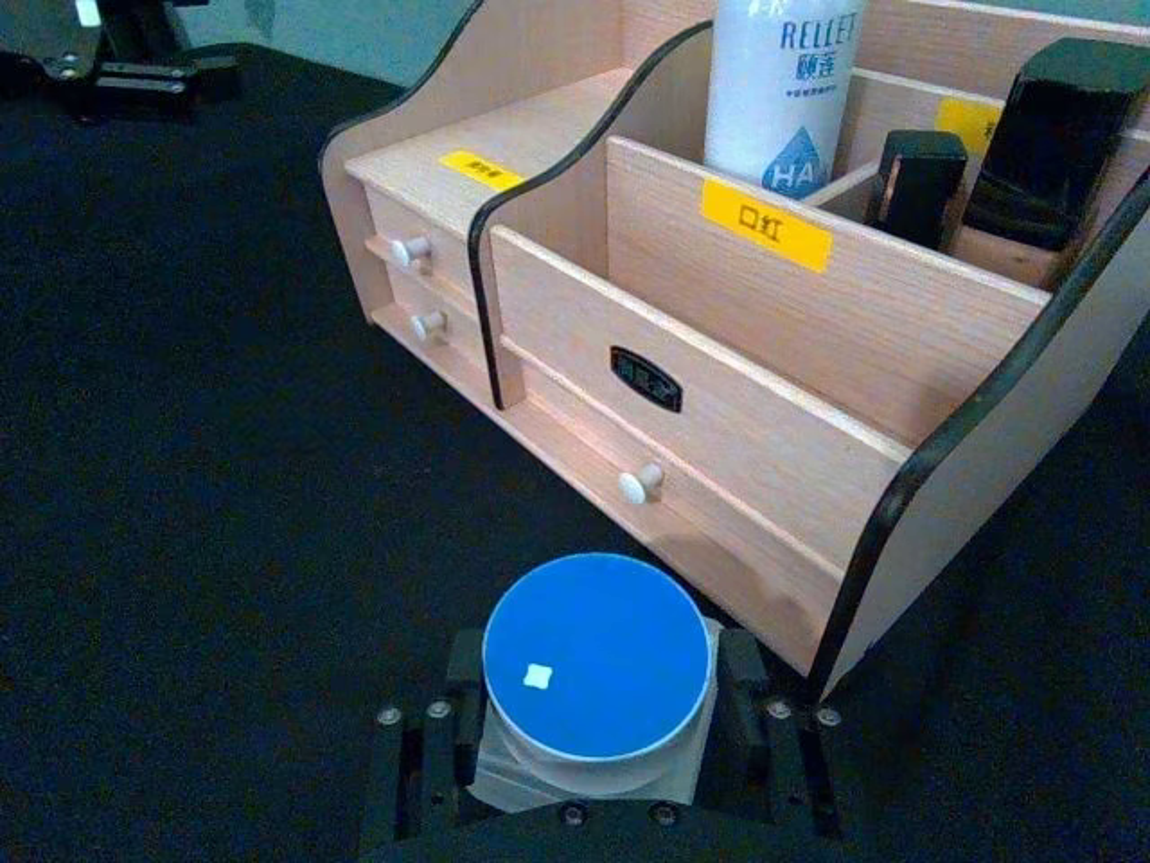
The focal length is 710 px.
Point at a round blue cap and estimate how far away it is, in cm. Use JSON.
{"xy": [597, 651], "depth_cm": 14.7}
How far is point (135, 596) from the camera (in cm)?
25.4
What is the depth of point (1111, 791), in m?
0.185
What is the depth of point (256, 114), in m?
0.607
